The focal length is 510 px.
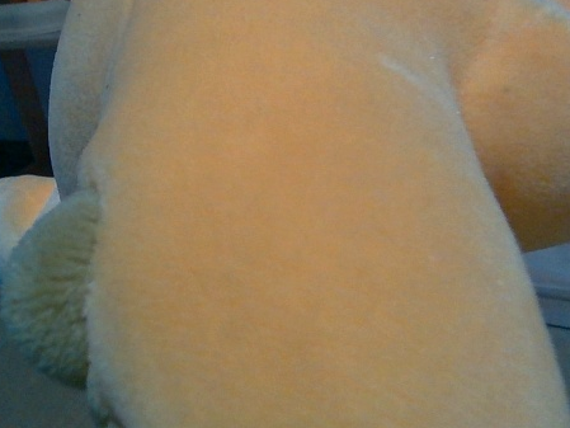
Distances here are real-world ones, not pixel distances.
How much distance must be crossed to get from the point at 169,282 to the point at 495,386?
43 millimetres

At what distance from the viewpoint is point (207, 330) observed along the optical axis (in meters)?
0.064

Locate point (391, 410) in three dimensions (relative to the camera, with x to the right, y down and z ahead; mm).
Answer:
(12, 22, 59)

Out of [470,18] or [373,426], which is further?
[470,18]

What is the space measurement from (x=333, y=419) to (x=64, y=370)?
39 mm

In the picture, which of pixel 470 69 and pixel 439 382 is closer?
pixel 439 382

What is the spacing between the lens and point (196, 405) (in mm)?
61

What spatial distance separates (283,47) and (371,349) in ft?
0.129

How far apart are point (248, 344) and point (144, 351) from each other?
14 mm

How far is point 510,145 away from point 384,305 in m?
0.043

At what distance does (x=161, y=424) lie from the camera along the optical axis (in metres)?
0.062

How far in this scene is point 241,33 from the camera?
6.6cm

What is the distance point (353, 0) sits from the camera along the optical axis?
7.4 centimetres

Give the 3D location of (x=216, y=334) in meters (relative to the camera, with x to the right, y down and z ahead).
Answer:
(-0.009, 0.015, 0.063)

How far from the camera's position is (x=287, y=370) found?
6.1cm

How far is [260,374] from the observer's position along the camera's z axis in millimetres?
61

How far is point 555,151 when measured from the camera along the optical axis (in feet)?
0.288

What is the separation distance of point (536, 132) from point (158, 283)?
67 mm

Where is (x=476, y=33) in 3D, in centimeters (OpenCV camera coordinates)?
(3.3, -3.1, 8.9)

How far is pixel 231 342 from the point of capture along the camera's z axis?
6.3 centimetres

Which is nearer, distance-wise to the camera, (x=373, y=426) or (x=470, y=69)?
(x=373, y=426)
